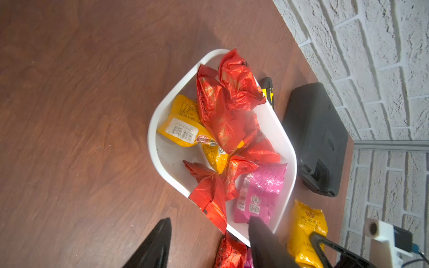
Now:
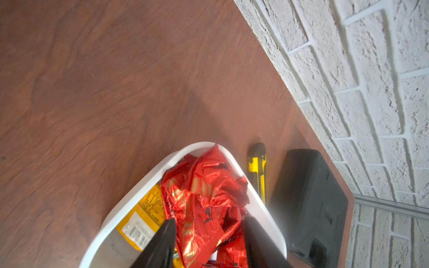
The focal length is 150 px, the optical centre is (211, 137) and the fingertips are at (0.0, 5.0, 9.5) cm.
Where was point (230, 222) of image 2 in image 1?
[249, 130]
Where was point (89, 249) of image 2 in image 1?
[151, 124]
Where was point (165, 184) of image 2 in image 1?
[200, 79]
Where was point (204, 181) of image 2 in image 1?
[230, 76]
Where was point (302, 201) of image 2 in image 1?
[308, 124]
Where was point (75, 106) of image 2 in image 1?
[112, 28]
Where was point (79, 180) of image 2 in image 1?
[125, 93]
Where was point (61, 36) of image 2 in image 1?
out of view
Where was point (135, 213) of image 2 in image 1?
[174, 118]
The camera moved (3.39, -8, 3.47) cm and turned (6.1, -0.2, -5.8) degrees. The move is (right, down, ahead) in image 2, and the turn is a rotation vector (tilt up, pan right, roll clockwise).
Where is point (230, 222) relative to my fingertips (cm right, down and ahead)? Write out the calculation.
In image 1: (249, 130)
Lens distortion: small, but non-square pixels can throw off triangulation
Depth ≈ 18.0 cm
Right of the camera ≈ 2.3 cm
Down from the camera ≈ 9.6 cm
Offset = (right, down, depth) − fingertips = (2.3, 9.6, 18.0) − (0.0, 5.0, 9.5) = (2.3, 4.6, 8.5) cm
Would closing now pinch that exact spot? no
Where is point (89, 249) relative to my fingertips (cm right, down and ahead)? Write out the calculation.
In image 1: (151, 124)
Lens distortion: small
Without the rotation = (151, 124) rotated by (-6.1, 0.2, 5.8) degrees = (153, 134)
Shift in y = 134 − 249 = -115 px
Pixels from centre = 134 − 137 = -3 px
Depth = (focal length × move down − pixels from centre × move ahead) / shift = (150 × (-8) − (-3) × 3.47) / (-115) = (-1200 − (-10.41)) / (-115) = -1189.59 / (-115) = 10.3 cm
Right of the camera ≈ -8.4 cm
Down from the camera ≈ 7.2 cm
Offset = (right, down, depth) − fingertips = (-8.4, 7.2, 10.3) − (0.0, 5.0, 9.5) = (-8.4, 2.2, 0.8) cm
Would closing now pinch that exact spot? no
